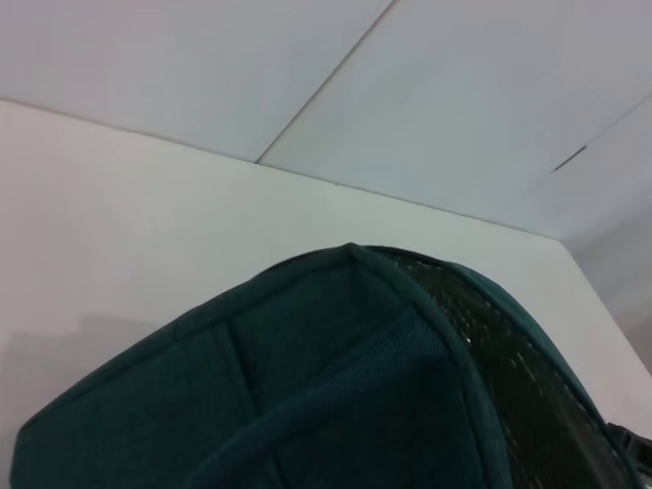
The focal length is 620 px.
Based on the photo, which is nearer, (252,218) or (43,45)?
(43,45)

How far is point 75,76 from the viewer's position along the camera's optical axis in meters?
0.392

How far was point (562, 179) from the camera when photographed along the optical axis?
2.514ft

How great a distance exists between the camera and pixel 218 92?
44.5 centimetres

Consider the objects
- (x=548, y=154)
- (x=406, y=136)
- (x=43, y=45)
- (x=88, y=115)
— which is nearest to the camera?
(x=43, y=45)

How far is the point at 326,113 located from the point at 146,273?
208 millimetres

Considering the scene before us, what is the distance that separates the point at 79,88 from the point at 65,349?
176mm

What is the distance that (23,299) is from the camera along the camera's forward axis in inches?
12.62

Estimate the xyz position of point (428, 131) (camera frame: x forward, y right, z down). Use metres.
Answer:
(0.579, 0.101, -0.108)

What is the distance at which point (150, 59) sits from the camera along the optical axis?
0.400 m

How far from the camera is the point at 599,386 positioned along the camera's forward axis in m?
0.738

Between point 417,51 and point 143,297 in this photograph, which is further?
point 417,51

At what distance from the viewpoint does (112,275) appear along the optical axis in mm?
366

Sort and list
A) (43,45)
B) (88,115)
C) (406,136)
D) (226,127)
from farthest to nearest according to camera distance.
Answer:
1. (406,136)
2. (226,127)
3. (88,115)
4. (43,45)

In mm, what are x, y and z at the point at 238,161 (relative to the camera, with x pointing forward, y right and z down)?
(518, -68, -72)

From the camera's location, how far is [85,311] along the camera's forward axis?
0.340 metres

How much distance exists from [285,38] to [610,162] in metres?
0.519

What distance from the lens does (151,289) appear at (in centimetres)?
37.9

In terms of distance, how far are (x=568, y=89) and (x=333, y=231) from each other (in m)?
0.269

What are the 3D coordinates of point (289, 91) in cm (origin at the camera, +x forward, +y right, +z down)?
(46.8, -2.3, -11.8)

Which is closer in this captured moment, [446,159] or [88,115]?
[88,115]

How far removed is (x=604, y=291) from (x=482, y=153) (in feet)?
2.563

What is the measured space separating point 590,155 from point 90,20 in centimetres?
58.7
